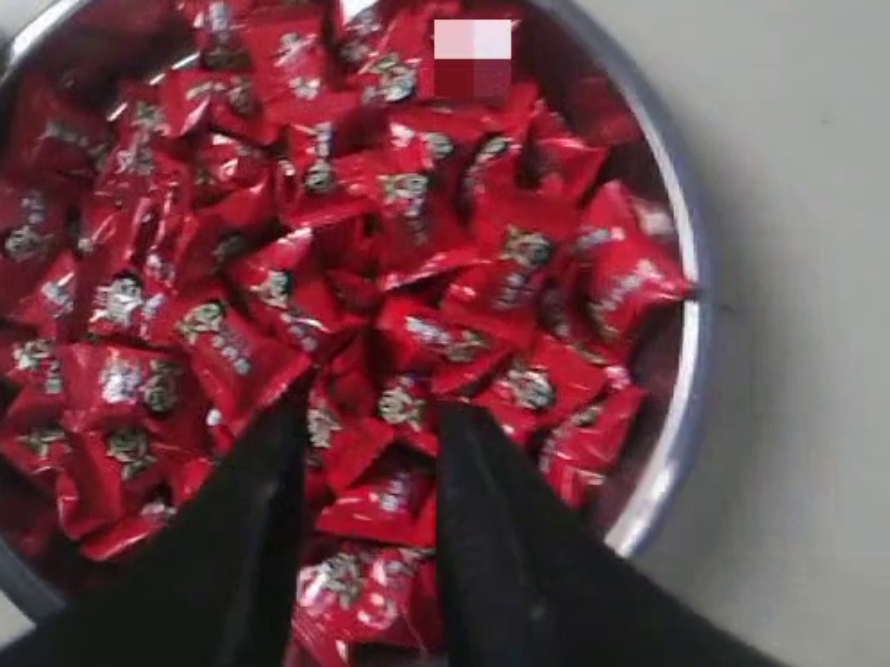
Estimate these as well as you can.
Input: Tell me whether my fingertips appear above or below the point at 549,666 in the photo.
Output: above
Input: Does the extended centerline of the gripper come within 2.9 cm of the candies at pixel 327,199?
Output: yes
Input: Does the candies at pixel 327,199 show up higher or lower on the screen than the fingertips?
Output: higher
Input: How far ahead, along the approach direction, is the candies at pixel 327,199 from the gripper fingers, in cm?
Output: 15.5
